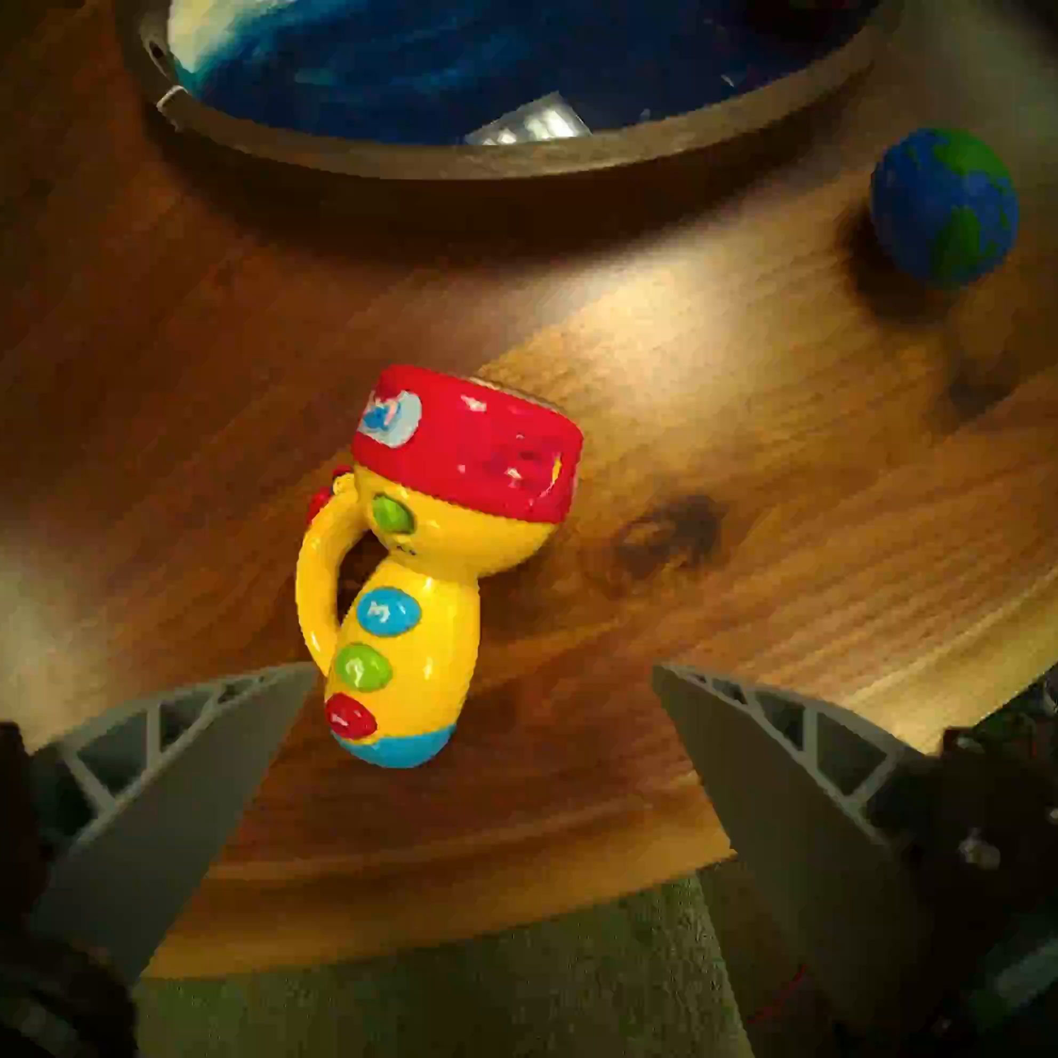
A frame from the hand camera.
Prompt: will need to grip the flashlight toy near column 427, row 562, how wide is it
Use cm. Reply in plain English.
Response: I'd estimate 8cm.

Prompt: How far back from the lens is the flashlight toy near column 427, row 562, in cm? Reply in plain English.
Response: About 17cm.

